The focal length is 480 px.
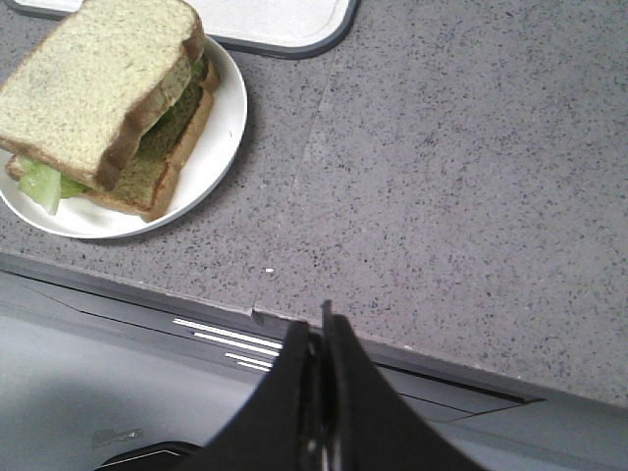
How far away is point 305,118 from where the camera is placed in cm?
35.2

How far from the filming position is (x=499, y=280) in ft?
0.953

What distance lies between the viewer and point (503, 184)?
0.316 meters

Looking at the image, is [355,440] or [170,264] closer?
[355,440]

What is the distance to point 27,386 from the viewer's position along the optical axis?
1.130m

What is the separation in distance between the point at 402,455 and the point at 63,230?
306mm

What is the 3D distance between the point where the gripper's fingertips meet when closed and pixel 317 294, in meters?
0.180

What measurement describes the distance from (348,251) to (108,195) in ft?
0.521

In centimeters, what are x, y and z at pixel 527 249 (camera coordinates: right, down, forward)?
(13.2, 1.6, 29.7)

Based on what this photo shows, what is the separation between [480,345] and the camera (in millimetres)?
276

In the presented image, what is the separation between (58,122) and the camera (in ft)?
0.933

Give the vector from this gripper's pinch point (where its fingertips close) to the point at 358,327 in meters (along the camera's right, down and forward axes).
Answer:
(0.025, 0.029, 0.170)

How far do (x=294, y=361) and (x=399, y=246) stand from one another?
22.2cm

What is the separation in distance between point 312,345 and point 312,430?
0.017 m

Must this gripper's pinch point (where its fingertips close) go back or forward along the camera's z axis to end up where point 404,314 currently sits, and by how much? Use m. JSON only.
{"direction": "forward", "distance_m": 0.170}

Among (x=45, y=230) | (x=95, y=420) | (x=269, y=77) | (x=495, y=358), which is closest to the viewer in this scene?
(x=495, y=358)

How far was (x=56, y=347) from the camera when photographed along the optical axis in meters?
1.157

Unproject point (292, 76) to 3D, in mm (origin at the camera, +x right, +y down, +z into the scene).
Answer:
(-14, -113, 369)

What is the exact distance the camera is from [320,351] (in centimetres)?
9.7

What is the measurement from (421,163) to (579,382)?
159mm

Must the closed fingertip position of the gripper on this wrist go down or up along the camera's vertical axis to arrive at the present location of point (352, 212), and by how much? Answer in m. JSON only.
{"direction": "up", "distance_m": 0.040}

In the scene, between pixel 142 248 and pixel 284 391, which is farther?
pixel 142 248

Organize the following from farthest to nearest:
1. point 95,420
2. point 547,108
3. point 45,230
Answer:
point 95,420, point 547,108, point 45,230

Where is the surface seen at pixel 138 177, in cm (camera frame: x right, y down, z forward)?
(-11.2, -3.1, 31.6)

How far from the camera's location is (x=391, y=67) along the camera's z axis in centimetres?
36.5

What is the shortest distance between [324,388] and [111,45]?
0.935 ft

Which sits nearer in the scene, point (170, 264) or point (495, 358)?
point (495, 358)
